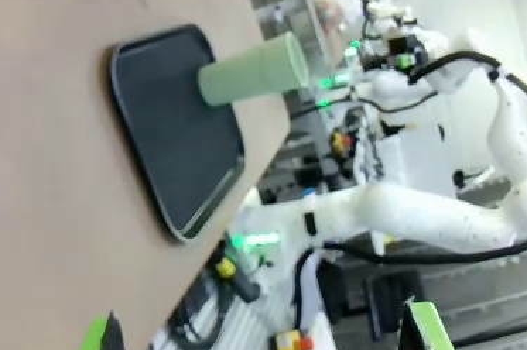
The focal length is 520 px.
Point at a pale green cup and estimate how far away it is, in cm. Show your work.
Location: (270, 68)
Edge pixels: (200, 91), (305, 56)
Apparent size = sqrt((305 - 200)^2 + (91 - 56)^2) = 111 px
Actual size ≈ 17.3 cm
Depth = focal length * actual size / apparent size = 520 * 17.3 / 111 = 81.0 cm
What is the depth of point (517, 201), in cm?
101.3
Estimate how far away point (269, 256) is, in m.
1.17
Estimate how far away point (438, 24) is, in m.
4.80
